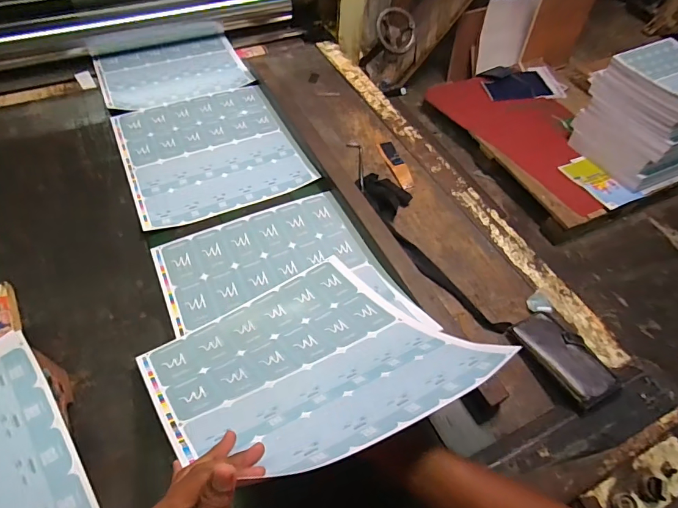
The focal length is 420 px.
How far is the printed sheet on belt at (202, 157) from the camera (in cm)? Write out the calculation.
Endpoints: (140, 223), (318, 171)
Physical size: about 41.0 cm
Apparent size = sqrt((318 - 140)^2 + (223 - 171)^2) = 185 px
Depth = focal length * physical size / apparent size = 420 * 41.0 / 185 = 93.1 cm
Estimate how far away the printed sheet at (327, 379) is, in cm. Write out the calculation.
Endpoints: (136, 360), (517, 348)
Physical size: about 49.5 cm
Apparent size = sqrt((517 - 136)^2 + (360 - 348)^2) = 381 px
Depth = focal length * physical size / apparent size = 420 * 49.5 / 381 = 54.6 cm
